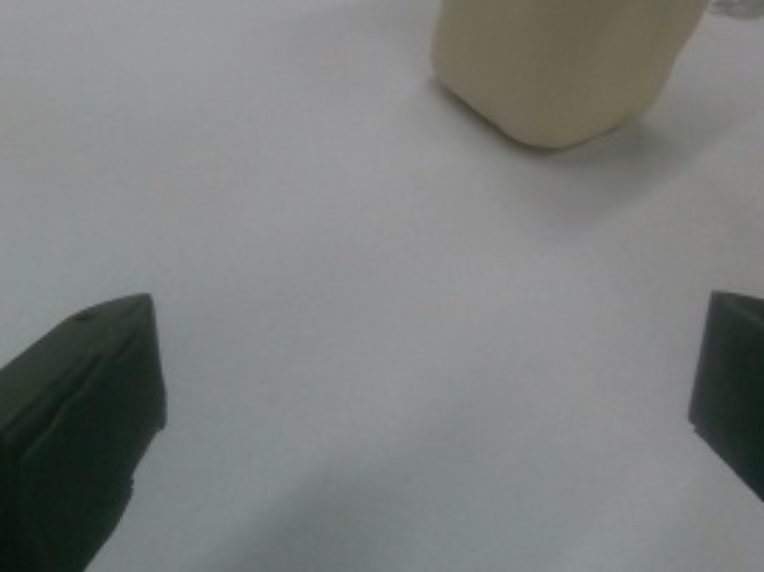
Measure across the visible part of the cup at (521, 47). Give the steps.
Physical span ~ 9.6 cm
Endpoints: (433, 47), (681, 47)
Span in pixels = 681 - 433 = 248 px
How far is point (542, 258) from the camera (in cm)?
20.7
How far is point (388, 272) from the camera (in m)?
0.195
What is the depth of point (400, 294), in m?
0.189
